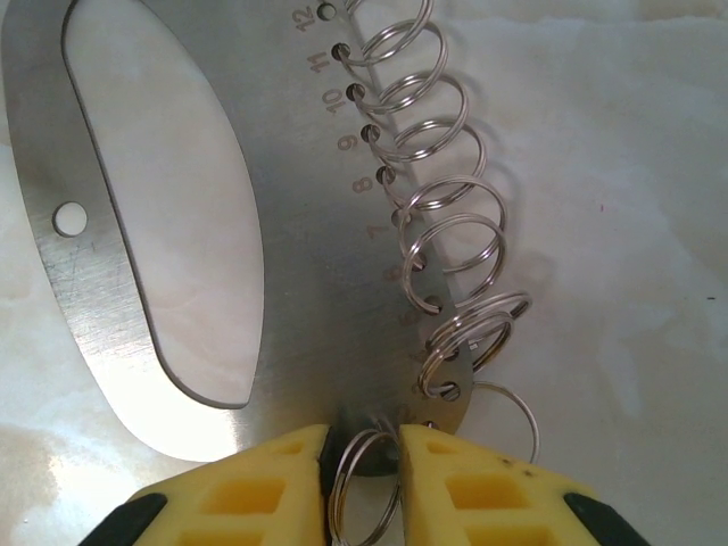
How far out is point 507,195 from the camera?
10.1 cm

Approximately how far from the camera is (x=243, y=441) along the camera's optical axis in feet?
0.318

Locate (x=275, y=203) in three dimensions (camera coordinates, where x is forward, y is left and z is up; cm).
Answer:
(10.1, 2.0, 1.7)

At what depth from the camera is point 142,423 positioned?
0.320 feet

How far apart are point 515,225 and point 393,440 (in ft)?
0.178

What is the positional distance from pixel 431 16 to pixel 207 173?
63mm

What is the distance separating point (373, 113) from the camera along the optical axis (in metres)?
0.102

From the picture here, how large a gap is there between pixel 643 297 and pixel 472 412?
4.6cm

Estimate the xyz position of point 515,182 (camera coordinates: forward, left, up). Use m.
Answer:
(0.101, -0.034, 0.021)

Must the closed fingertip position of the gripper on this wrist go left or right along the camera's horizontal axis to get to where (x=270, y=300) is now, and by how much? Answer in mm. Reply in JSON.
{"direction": "left", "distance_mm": 21}

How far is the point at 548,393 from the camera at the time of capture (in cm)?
9.8

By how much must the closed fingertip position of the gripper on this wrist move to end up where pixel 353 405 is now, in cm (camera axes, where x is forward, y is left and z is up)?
(0.2, 0.3, 0.8)

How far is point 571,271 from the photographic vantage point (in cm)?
9.9

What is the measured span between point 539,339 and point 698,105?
0.066 metres

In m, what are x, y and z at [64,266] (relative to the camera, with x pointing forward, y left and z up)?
(0.100, 0.068, 0.002)

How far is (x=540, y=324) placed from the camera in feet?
0.324

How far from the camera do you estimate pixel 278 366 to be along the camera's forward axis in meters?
0.097

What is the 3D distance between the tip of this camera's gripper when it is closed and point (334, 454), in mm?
7

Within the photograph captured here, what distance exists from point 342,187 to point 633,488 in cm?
9.2

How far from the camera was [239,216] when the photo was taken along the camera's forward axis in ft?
0.330
